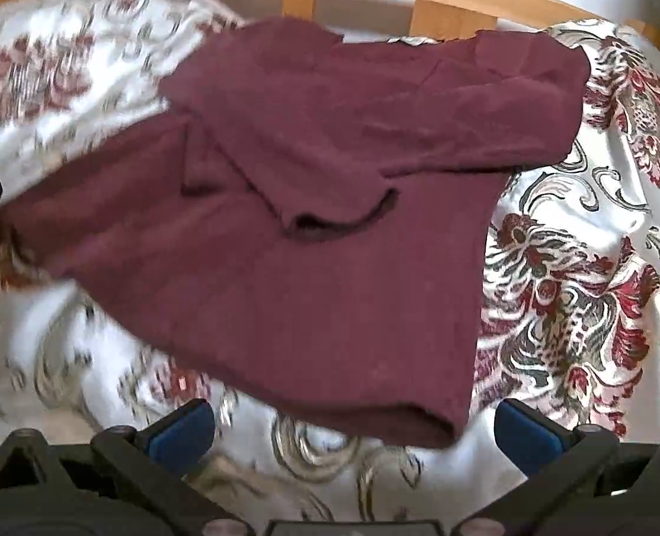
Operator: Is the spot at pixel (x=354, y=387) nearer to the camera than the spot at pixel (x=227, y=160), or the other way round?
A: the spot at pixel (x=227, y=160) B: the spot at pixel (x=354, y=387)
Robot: B: the spot at pixel (x=354, y=387)
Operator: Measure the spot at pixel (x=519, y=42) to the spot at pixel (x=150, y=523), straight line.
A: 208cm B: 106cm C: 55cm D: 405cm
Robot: C: 55cm
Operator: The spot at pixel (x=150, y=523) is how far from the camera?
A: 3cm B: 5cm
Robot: B: 5cm
